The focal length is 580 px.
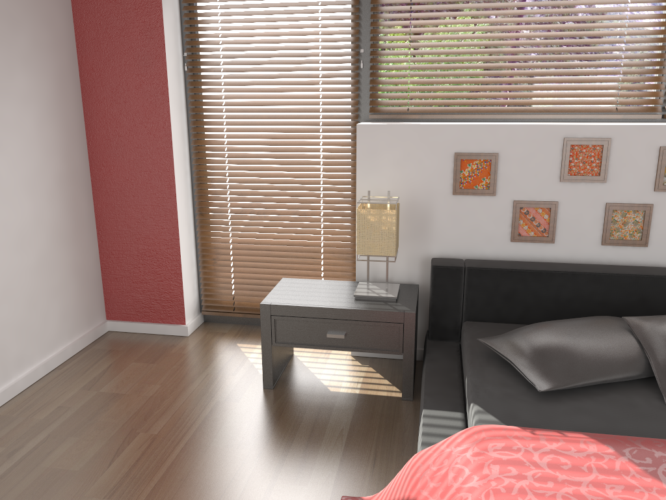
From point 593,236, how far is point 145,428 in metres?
2.18

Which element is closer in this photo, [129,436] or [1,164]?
[129,436]

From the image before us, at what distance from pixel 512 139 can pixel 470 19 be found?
67 centimetres

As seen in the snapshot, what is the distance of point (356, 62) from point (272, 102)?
0.50 metres

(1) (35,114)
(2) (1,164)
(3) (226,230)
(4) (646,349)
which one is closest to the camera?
(4) (646,349)

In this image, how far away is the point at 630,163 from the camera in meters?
2.60

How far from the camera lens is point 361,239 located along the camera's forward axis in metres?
2.60

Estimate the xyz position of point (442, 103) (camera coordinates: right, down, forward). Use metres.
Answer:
(0.56, -0.75, 2.94)

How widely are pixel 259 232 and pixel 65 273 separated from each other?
1.04 metres

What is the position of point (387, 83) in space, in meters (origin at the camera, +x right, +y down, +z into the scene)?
(0.28, -0.85, 2.96)

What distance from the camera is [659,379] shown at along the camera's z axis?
6.63 feet

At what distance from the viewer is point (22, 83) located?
2648 mm

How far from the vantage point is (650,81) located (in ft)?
9.00

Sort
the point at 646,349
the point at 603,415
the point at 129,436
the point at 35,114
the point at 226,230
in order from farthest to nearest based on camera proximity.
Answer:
the point at 226,230 > the point at 35,114 > the point at 129,436 > the point at 646,349 > the point at 603,415

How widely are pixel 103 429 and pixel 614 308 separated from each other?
7.46ft

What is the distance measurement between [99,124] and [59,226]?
1.95 ft

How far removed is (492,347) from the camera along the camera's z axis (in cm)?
228

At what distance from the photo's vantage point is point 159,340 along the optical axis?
129 inches

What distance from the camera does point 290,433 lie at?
2.35m

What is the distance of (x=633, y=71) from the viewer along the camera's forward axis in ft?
9.04

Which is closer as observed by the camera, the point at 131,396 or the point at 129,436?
the point at 129,436

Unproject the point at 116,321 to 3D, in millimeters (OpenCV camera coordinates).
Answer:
(-1274, 418, 3387)
